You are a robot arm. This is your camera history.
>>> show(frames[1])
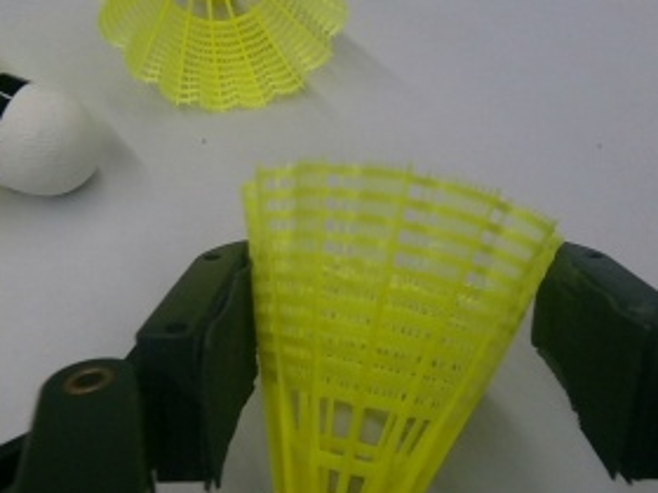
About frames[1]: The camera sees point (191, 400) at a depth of 0.066 metres.
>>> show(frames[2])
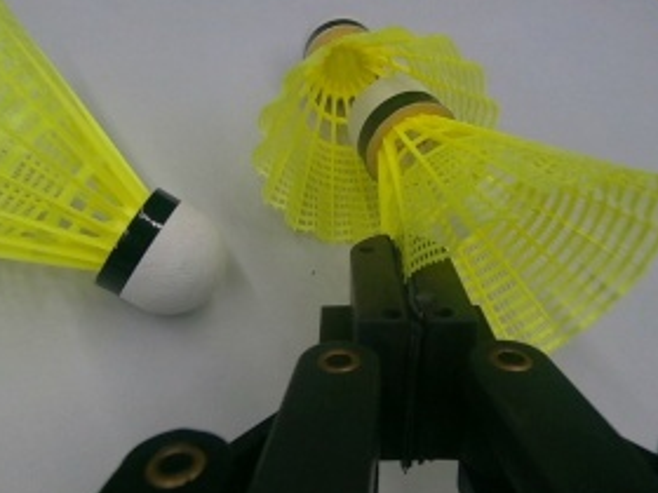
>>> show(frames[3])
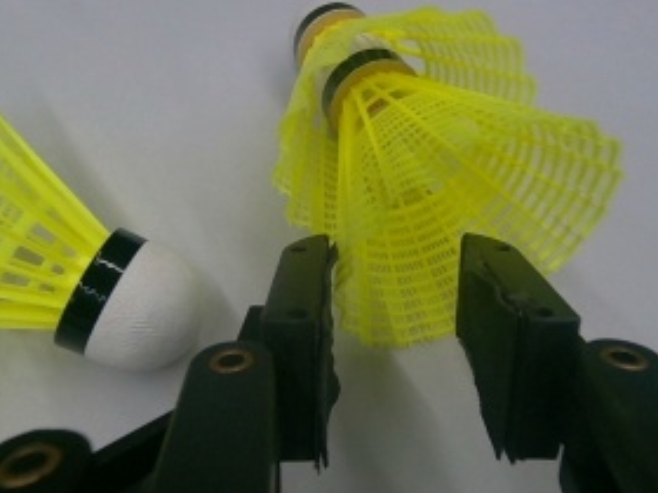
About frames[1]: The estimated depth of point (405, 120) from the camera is 0.158 metres.
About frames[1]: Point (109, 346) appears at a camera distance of 0.118 metres.
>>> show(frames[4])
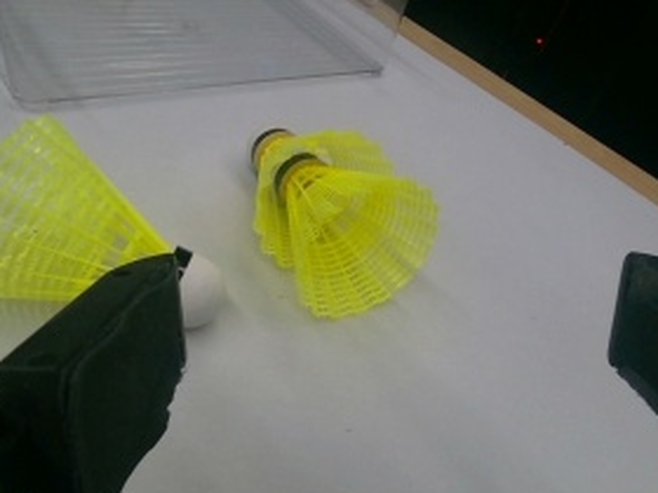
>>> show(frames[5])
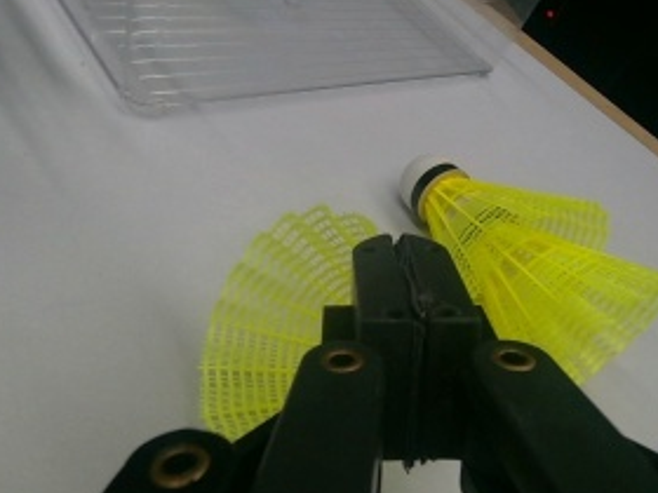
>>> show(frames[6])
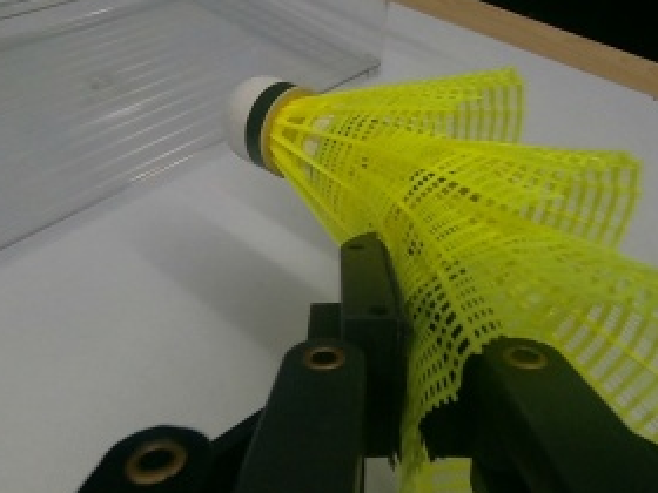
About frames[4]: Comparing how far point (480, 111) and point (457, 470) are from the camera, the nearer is point (457, 470).
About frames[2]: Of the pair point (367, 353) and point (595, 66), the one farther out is point (595, 66).
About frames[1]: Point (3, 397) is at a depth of 0.111 metres.
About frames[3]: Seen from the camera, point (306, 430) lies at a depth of 0.072 metres.
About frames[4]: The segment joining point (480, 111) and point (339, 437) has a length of 0.301 metres.
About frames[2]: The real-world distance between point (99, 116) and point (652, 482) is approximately 0.162 metres.
